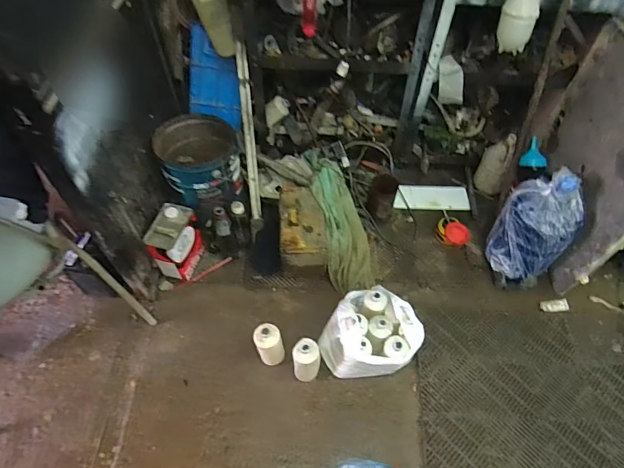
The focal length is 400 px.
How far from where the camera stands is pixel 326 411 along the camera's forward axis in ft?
4.311

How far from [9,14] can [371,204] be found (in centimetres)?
121.9

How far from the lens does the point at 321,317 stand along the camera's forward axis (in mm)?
1501

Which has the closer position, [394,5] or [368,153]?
[394,5]

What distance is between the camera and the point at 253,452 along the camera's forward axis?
1267 millimetres

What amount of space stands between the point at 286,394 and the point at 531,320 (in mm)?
986

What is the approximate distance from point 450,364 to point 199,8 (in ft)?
5.193

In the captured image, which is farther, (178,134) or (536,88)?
(178,134)

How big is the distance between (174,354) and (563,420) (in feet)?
4.449

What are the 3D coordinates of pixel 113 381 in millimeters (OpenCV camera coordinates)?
(-665, 501, 1404)

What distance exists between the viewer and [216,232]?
152.7 centimetres

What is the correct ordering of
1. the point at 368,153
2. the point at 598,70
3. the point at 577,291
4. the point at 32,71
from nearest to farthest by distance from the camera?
the point at 32,71 < the point at 598,70 < the point at 577,291 < the point at 368,153

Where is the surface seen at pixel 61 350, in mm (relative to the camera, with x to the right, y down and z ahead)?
(-852, 404, 1449)

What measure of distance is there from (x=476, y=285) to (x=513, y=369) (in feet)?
1.180

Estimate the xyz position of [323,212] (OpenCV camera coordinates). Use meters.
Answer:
(0.051, -0.082, 1.545)

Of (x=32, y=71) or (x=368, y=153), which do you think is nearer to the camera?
(x=32, y=71)

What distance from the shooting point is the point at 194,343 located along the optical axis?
1456mm

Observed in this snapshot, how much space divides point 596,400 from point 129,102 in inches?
73.31

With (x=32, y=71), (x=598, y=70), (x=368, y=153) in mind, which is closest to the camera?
(x=32, y=71)

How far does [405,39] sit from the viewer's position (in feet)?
4.927

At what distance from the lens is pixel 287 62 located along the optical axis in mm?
1617

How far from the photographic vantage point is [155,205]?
152.5cm

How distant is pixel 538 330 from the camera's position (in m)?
1.474
